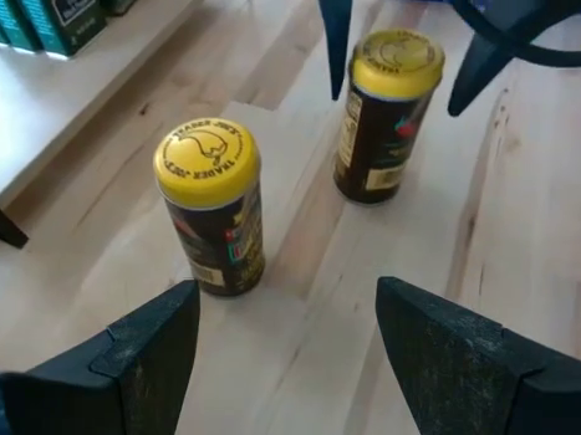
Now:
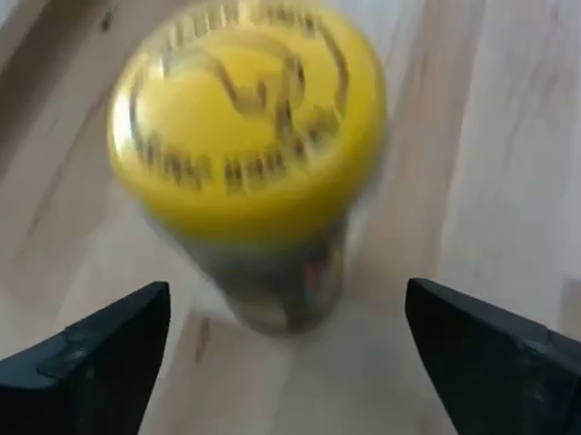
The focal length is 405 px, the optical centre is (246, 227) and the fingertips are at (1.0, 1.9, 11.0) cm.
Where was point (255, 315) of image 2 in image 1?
[208, 274]
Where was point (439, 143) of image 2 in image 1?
[332, 204]
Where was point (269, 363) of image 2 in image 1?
[213, 317]
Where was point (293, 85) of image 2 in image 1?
[222, 149]
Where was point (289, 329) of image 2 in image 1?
[226, 293]
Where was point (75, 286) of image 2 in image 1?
[98, 265]
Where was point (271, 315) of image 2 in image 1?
[215, 277]
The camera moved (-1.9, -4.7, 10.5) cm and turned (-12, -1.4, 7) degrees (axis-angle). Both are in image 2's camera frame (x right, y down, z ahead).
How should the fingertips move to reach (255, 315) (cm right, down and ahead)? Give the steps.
In image 1: (208, 274)
Lens distortion: small
Without the rotation = (208, 274) rotated by (12, 1.4, -7) degrees = (219, 193)
Disparity in y = 193 − 315 = -122 px
Pixels from centre = 193 − 227 = -34 px
Depth = (focal length × move down − pixels from centre × move ahead) ÷ disparity = (405 × (-4.7) − (-34) × 10.5) ÷ (-122) = (-1903.5 − (-357)) ÷ (-122) = -1546.5 ÷ (-122) = 12.7 cm
Right of the camera = (x − centre x) × depth ÷ focal length = (255 − 246) × 12.7 ÷ 405 = 0.3 cm
Down from the camera = (y − centre y) × depth ÷ focal length = (315 − 227) × 12.7 ÷ 405 = 2.8 cm
From the fingertips = (right, down, depth) − fingertips = (0.3, 2.8, 12.7) − (1.0, 1.9, 11.0) = (-0.7, 0.9, 1.7) cm
Between the fingers? maybe
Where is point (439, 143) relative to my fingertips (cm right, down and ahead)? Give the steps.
In image 1: (332, 204)
Lens distortion: small
Without the rotation = (332, 204) rotated by (12, 1.4, -7) degrees = (337, 105)
Disparity in x = 337 − 439 = -102 px
Pixels from centre = 337 − 246 = 91 px
Depth = (focal length × move right − pixels from centre × move ahead) ÷ disparity = (405 × (-1.9) − 91 × 10.5) ÷ (-102) = (-769.5 − 955.5) ÷ (-102) = -1725 ÷ (-102) = 16.9 cm
Right of the camera = (x − centre x) × depth ÷ focal length = (439 − 246) × 16.9 ÷ 405 = 8.1 cm
Down from the camera = (y − centre y) × depth ÷ focal length = (143 − 227) × 16.9 ÷ 405 = -3.5 cm
From the fingertips = (right, down, depth) − fingertips = (8.1, -3.5, 16.9) − (1.0, 1.9, 11.0) = (7.1, -5.4, 5.9) cm
Between the fingers? no
